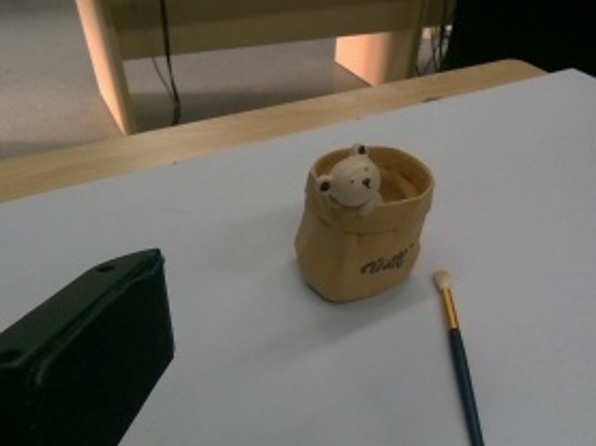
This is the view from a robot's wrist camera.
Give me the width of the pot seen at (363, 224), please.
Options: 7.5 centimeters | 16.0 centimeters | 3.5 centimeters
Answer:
7.5 centimeters
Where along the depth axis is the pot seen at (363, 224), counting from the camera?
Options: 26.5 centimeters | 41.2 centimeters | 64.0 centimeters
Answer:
26.5 centimeters
